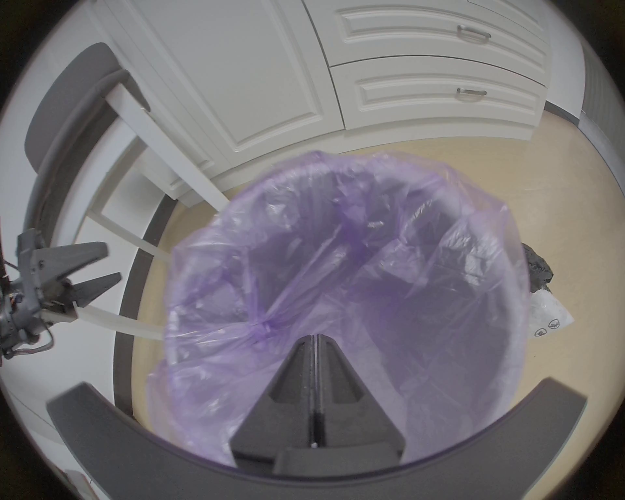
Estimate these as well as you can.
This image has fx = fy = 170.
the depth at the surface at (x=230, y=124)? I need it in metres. 0.40 m.
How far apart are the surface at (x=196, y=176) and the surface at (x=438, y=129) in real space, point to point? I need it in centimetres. 66 cm.
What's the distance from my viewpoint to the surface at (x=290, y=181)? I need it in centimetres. 12 cm.
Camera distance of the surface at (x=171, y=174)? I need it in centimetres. 52 cm.
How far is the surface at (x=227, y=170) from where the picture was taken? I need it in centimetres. 55 cm.
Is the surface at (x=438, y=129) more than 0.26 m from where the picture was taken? Yes.
